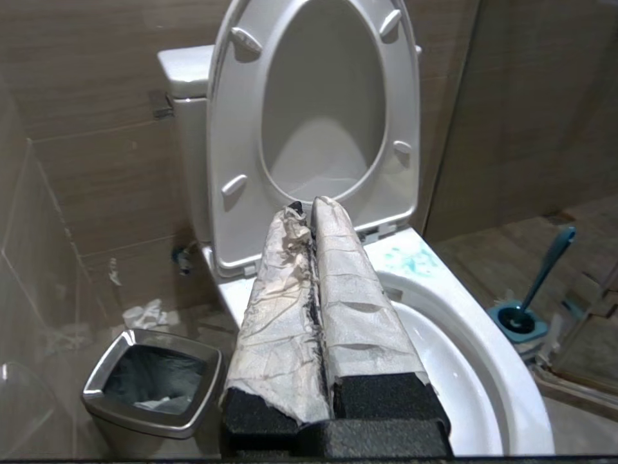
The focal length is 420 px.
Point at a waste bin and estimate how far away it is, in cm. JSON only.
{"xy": [154, 382], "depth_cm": 91.4}
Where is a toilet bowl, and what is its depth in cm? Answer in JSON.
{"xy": [294, 95], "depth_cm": 66.4}
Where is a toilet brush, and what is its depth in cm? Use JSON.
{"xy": [520, 324], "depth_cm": 99.4}
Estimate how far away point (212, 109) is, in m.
0.617
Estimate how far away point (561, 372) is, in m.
1.015
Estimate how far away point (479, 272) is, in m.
1.301
